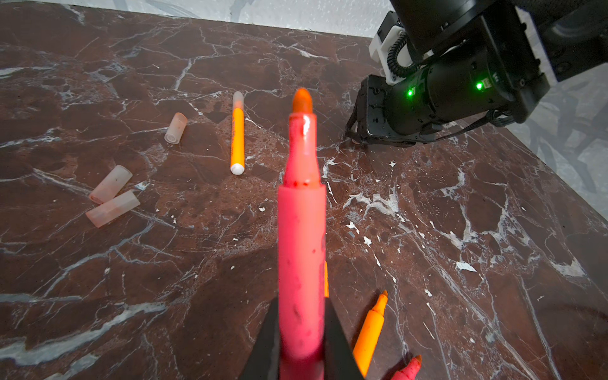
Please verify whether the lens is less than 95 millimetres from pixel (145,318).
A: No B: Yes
A
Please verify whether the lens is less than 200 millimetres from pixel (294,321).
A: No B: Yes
B
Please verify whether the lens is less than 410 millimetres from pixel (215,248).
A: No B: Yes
B
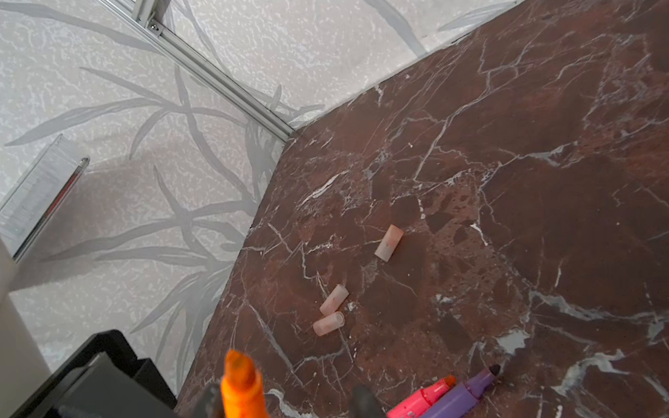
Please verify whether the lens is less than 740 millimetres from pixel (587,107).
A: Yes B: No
A
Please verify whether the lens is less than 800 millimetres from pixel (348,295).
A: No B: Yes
B
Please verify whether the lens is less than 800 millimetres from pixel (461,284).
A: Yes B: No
A
